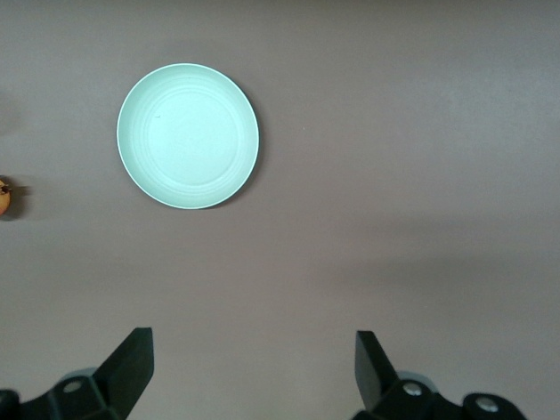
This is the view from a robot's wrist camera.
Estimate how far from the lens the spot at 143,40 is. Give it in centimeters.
55 centimeters
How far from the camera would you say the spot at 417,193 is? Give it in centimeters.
57 centimeters
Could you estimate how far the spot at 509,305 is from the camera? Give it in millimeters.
601 millimeters
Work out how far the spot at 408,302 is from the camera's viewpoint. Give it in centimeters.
61 centimeters
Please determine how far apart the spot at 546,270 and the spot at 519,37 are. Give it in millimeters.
386 millimeters
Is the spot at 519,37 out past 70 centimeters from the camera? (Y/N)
N
